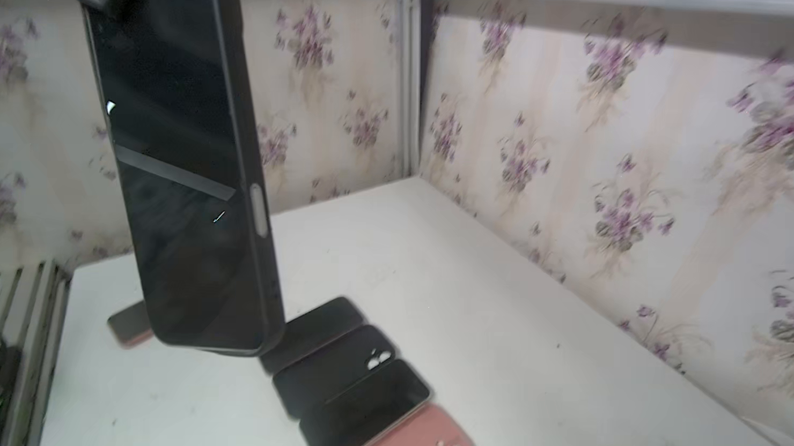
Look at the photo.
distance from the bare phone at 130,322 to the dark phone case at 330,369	12.2 inches
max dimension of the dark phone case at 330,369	5.9 inches
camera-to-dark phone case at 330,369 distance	18.3 inches
